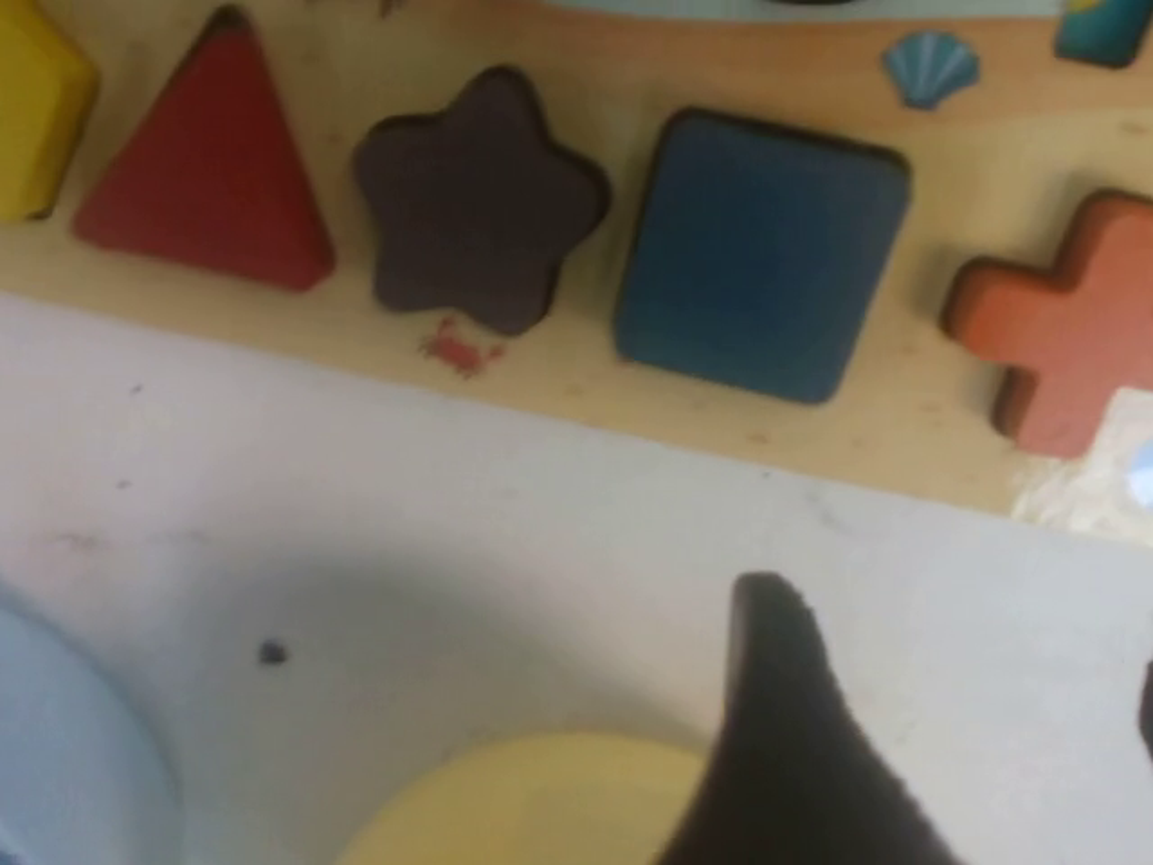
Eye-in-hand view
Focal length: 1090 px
farther target (the board near (757,435), the yellow bowl near (525,801)): yellow bowl
width of the dark blue square tile near (757,253) in scene (cm): 3.4
